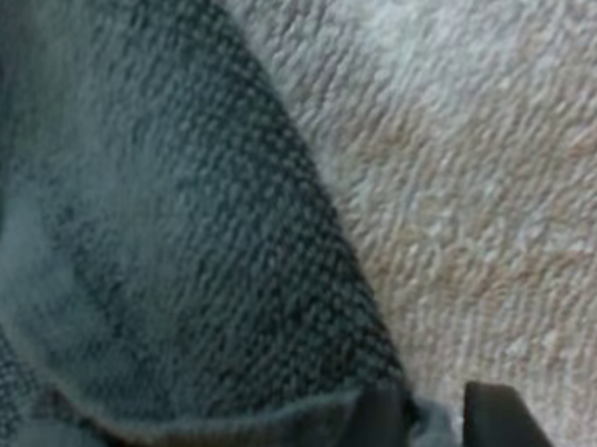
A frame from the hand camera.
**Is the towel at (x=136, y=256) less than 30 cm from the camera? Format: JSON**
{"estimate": true}

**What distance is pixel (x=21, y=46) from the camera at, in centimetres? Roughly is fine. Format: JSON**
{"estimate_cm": 15}

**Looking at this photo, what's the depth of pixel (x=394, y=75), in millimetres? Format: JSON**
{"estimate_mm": 175}

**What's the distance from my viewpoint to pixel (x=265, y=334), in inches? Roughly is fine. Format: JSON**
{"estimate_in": 6}

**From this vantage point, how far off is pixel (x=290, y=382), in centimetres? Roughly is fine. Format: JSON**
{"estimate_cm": 14}

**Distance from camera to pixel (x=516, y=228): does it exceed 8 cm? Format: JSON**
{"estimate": true}

